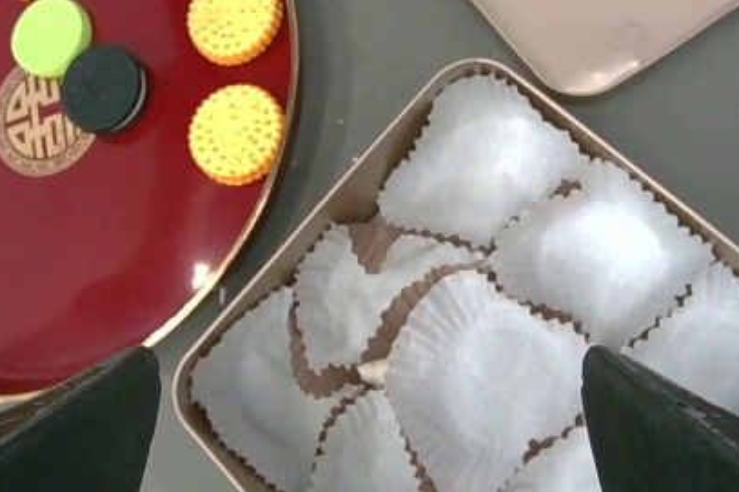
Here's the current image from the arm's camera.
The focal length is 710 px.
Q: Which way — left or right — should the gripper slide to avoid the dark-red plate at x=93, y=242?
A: Right
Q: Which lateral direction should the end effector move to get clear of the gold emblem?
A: Right
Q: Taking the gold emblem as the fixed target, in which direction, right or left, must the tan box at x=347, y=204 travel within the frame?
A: Left
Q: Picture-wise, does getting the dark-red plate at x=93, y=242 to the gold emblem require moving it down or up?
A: Up
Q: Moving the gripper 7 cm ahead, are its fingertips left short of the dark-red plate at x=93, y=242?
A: Yes
